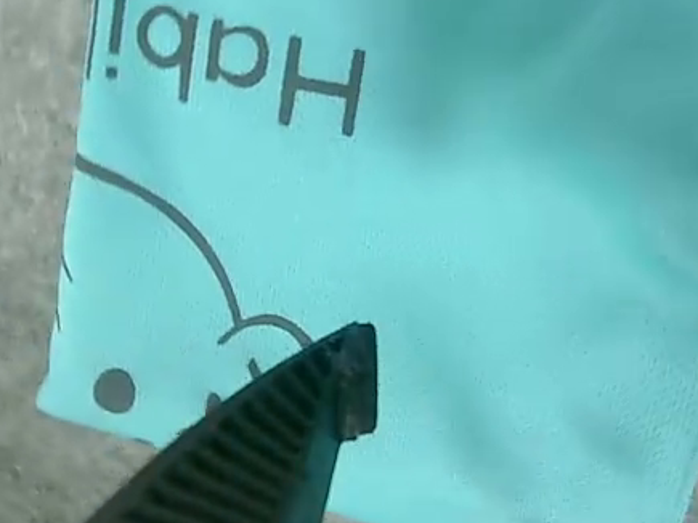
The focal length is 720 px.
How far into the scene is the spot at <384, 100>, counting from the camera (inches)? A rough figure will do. Approximately 6 inches.
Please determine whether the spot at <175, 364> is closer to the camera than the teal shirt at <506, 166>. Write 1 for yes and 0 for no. 0
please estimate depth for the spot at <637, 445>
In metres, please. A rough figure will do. Approximately 0.17 metres.
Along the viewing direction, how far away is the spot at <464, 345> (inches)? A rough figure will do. Approximately 7 inches.
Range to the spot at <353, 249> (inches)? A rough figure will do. Approximately 7 inches.
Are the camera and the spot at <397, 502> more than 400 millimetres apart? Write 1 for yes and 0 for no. 0
